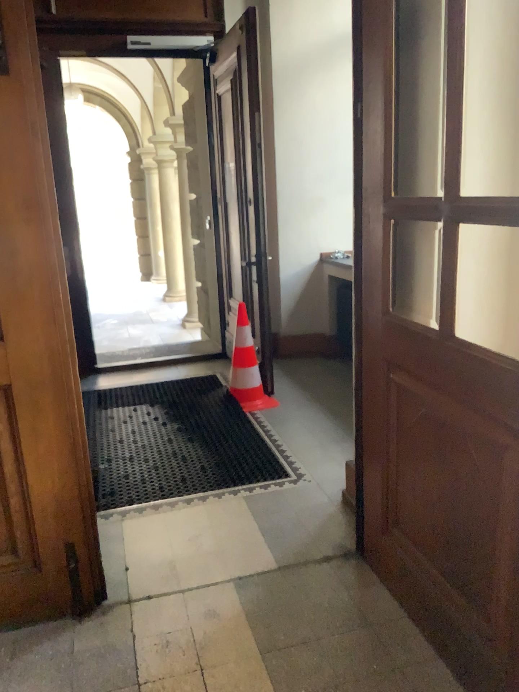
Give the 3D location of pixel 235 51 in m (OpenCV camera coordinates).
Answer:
(-0.16, -2.04, 4.12)

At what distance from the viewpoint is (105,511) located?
2.76 meters

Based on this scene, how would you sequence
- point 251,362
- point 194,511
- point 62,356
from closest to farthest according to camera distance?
point 62,356 < point 194,511 < point 251,362

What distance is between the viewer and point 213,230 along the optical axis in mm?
4797

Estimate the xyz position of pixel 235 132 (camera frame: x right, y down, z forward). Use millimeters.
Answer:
(-172, -1530, 4305)

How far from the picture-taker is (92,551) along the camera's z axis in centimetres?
214

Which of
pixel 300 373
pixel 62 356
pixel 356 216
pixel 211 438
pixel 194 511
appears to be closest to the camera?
pixel 62 356

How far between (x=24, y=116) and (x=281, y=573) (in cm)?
188

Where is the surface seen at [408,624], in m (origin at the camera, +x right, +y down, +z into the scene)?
(0.52, 0.99, 2.00)

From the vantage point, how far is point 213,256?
4.86 meters

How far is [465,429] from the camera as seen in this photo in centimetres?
160

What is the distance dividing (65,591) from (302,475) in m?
1.39

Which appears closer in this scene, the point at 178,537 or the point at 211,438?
the point at 178,537

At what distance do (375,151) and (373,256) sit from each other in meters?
0.37

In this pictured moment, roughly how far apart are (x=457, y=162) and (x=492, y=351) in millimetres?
516

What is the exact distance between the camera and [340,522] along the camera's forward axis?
2.64 meters

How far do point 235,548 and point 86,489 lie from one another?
754 mm

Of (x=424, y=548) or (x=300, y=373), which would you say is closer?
(x=424, y=548)

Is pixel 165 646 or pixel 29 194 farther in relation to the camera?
pixel 165 646

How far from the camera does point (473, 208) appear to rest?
1.42m

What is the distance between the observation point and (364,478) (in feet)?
7.52

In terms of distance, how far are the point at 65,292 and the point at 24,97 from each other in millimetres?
597

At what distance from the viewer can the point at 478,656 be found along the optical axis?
1648 millimetres
